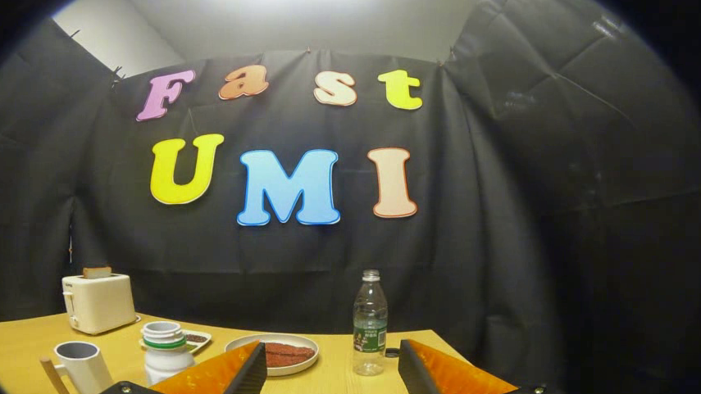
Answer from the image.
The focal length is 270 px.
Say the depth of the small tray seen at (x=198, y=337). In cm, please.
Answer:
48.9
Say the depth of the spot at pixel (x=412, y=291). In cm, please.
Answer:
85.9
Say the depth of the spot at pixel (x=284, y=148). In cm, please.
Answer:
95.9
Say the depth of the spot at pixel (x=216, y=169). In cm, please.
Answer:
92.0
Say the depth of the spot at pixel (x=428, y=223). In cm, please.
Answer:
92.7
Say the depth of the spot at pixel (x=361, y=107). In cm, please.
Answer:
104.1
